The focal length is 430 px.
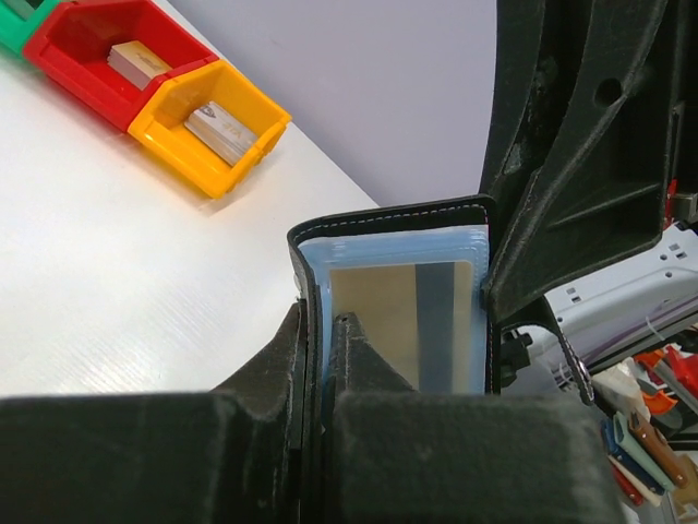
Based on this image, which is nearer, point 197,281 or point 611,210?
point 611,210

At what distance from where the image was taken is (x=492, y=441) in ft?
0.101

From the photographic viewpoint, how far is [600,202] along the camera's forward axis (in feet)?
0.494

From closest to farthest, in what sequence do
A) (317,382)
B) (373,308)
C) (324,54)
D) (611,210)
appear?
1. (317,382)
2. (373,308)
3. (611,210)
4. (324,54)

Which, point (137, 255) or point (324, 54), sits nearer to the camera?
point (137, 255)

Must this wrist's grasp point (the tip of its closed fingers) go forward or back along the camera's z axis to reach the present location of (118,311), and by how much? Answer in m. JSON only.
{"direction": "forward", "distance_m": 0.212}

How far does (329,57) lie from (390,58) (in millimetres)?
106

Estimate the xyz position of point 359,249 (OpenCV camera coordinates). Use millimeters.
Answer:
(2, -6, 134)

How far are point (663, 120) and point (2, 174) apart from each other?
0.473m

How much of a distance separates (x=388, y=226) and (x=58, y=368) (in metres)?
0.298

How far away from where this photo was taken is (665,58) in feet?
0.444

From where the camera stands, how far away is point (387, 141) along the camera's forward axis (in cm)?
74.2

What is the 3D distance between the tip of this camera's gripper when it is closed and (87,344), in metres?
0.274

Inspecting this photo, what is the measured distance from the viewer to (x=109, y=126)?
0.484 metres

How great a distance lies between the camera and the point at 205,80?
535 millimetres

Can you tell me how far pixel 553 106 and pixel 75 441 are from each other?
0.176 metres

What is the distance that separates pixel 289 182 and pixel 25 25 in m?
0.337

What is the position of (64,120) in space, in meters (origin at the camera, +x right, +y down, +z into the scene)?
(-0.305, -0.156, 0.449)

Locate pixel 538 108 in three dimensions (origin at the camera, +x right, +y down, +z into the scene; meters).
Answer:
(0.069, -0.058, 0.156)

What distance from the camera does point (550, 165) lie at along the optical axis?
5.52 inches

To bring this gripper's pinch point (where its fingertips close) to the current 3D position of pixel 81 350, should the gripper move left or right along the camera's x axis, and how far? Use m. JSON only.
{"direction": "left", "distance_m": 0.202}

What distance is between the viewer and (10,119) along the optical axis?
410 mm

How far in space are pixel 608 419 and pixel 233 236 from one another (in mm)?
688

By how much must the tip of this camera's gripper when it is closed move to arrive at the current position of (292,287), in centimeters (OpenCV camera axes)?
(-6.4, 0.5, 35.9)

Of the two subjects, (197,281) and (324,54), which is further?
(324,54)

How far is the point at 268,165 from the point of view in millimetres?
631

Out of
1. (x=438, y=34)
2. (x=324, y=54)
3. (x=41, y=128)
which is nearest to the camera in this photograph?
(x=41, y=128)
